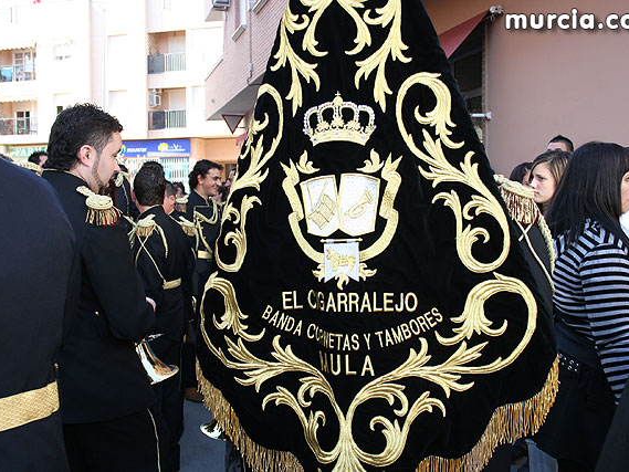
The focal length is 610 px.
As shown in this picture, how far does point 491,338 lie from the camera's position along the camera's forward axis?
6.31 ft

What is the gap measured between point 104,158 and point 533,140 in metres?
4.84

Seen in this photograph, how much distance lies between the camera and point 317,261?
204 cm

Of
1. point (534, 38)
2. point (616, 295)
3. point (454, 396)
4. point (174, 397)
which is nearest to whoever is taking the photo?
point (454, 396)

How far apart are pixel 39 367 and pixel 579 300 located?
1.99m

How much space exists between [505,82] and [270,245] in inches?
204

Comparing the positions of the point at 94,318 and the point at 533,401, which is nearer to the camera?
the point at 533,401

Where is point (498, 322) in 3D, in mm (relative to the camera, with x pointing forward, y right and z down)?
(1922, 578, 271)

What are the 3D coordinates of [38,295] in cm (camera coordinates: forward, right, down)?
(162, -73, 16)

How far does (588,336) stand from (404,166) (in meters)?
1.16

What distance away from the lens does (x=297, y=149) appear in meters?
2.13

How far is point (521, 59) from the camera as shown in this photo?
633 cm

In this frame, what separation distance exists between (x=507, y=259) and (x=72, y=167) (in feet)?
6.11

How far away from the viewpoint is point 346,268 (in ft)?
6.52

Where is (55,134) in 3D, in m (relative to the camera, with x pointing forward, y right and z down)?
(2.67, -1.13, -0.45)

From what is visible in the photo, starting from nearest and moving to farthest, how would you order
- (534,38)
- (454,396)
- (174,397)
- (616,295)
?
(454,396) → (616,295) → (174,397) → (534,38)

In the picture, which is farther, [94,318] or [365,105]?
[94,318]

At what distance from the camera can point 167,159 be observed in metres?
30.3

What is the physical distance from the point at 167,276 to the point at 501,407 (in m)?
3.05

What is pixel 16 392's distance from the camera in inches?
62.5

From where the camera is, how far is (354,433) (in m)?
1.91

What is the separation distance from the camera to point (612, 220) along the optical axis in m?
2.45

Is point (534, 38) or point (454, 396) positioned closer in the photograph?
point (454, 396)
